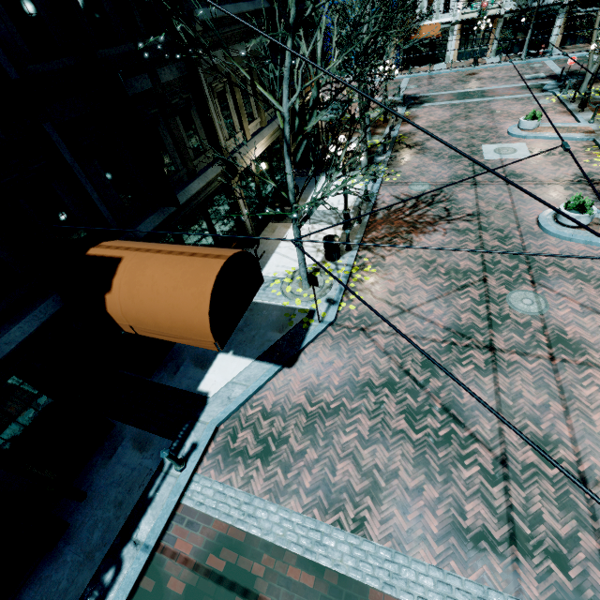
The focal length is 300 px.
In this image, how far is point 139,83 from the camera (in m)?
7.49

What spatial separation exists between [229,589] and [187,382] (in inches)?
185

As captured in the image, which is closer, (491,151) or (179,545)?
(179,545)

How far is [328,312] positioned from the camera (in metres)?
9.63

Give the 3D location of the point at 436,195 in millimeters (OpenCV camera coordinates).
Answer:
(6348, -4865, 13961)

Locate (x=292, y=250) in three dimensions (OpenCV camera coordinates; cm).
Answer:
(-29, -203, 1240)

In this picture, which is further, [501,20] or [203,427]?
[501,20]

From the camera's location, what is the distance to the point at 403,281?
10289mm

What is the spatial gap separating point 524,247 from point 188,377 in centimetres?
1195

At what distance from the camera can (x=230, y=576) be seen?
5547mm

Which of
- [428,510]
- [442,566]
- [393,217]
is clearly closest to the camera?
[442,566]

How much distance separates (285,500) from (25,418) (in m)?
5.54

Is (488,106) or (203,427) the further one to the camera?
(488,106)

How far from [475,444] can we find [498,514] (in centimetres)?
123

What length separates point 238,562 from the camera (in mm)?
5672

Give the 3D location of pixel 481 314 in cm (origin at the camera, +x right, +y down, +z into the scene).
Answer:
(532, 43, 880)

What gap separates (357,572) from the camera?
5.31 metres

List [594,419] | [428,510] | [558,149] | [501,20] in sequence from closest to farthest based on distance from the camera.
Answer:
[428,510]
[594,419]
[558,149]
[501,20]

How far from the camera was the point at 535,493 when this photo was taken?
569 centimetres

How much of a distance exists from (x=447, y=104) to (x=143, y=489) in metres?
29.6

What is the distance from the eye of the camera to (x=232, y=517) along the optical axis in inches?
244

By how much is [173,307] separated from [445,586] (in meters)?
6.54

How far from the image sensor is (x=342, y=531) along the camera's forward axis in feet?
18.9
